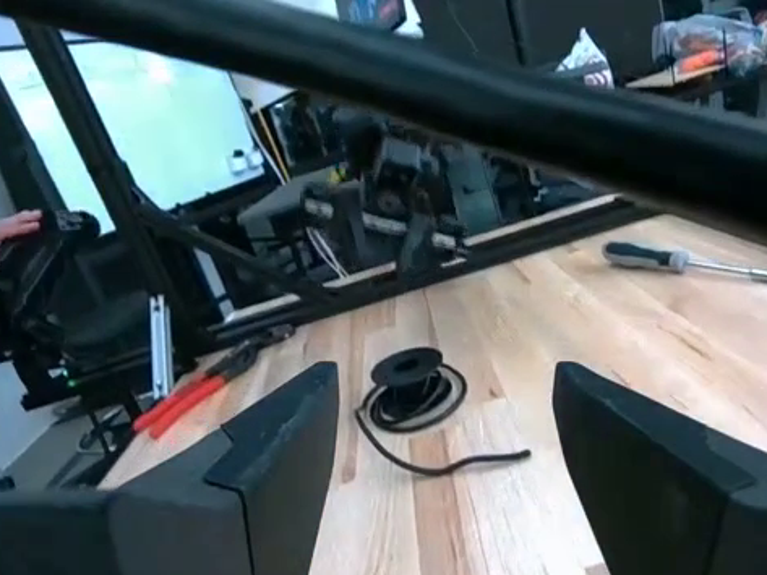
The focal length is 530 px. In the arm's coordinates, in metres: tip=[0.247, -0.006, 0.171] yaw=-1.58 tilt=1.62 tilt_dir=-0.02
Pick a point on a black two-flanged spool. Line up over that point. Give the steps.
Black two-flanged spool: pixel (417, 396)
Spot straight below the gripper: below the image
Offset right in the image ≈ -0.045 m
Offset up in the image ≈ 0.306 m
Image right, in the arm's axes = (cos(yaw), sin(yaw)) = (cos(-1.58), sin(-1.58)) = (-0.009, -1.000)
Image up, in the arm's axes = (-sin(yaw), cos(yaw)) = (1.000, -0.009)
Move = offset right * image right + offset up * image up = -0.045 * (-0.009, -1.000) + 0.306 * (1.000, -0.009) = (0.306, 0.042) m
New position = tip + move = (0.247, -0.006) + (0.306, 0.042) = (0.553, 0.036) m
Distance to move = sqrt(0.306^2 + 0.042^2) = 0.309 m
Lined up already (within 0.02 m)? 0.309 >= 0.02, so no
